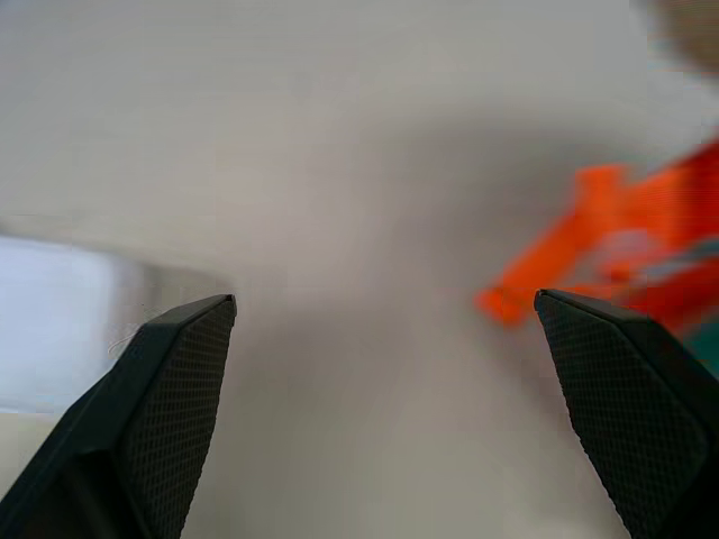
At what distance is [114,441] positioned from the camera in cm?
5.5

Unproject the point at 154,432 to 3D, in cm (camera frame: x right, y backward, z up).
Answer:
(-2.8, -6.2, -2.3)

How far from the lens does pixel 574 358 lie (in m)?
0.086

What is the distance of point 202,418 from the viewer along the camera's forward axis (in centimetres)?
8.1

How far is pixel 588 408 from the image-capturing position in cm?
8.1

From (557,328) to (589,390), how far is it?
0.016 m

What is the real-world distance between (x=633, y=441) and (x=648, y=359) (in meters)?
0.013

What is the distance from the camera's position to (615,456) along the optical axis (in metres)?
0.073

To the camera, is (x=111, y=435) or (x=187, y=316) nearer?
(x=111, y=435)

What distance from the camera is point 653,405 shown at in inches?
2.51

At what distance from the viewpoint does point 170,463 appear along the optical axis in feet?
0.216

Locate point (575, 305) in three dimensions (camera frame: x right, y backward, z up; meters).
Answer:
(0.044, -0.086, -0.007)

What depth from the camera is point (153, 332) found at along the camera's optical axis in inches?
2.81

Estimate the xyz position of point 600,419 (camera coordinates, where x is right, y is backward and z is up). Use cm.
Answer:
(4.3, -7.7, -2.6)

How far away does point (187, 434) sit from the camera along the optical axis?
0.072m

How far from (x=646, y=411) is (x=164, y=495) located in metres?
0.072
